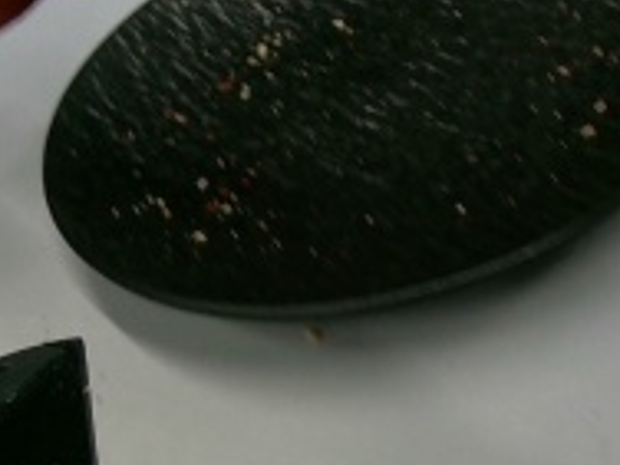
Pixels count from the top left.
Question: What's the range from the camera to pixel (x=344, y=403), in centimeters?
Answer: 16.7 centimeters

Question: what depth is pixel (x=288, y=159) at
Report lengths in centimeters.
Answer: 22.3 centimeters

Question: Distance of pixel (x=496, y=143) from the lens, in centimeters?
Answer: 20.0 centimeters

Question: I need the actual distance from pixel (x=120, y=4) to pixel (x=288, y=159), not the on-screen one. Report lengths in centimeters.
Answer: 17.2 centimeters

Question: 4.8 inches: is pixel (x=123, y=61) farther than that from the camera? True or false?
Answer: true

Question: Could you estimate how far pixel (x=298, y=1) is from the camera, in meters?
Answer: 0.278 meters

